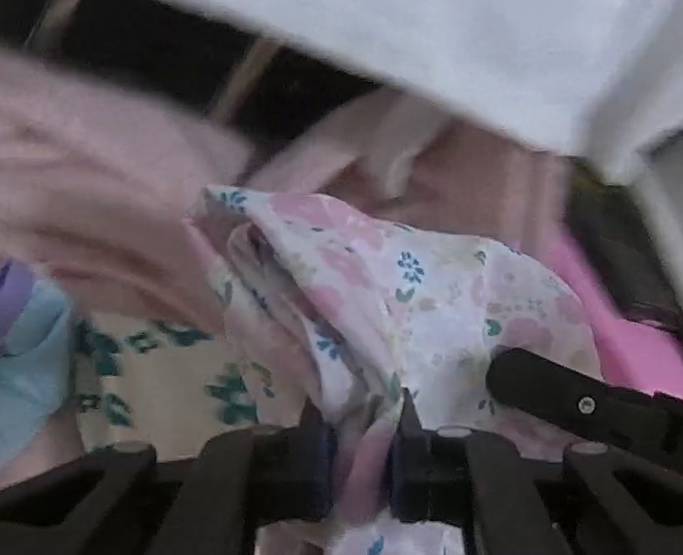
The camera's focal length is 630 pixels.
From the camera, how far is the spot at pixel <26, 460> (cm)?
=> 21.6 centimetres.
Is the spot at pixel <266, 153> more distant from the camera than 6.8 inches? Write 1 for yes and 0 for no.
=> 1
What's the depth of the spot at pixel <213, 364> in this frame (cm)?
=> 26.2 centimetres.
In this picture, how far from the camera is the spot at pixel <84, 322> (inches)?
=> 9.3 inches.
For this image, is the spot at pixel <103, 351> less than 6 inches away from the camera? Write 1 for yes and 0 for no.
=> 0
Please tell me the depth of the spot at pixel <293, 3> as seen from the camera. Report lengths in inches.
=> 9.8 inches.
